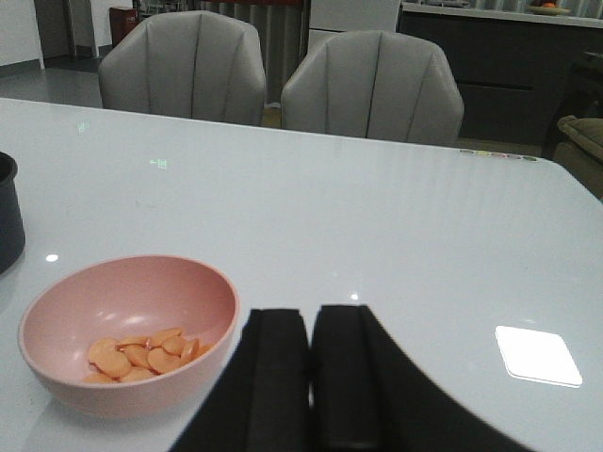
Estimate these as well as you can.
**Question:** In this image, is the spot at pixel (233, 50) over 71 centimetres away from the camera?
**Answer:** Yes.

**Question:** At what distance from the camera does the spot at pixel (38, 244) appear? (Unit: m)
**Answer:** About 0.477 metres.

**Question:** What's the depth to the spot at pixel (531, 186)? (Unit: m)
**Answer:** About 0.722 metres.

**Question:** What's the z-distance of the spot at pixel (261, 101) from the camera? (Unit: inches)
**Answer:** About 49.2 inches.

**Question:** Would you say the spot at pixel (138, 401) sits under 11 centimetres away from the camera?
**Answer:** No.

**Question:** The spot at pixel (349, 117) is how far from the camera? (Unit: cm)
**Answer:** About 128.4 centimetres.

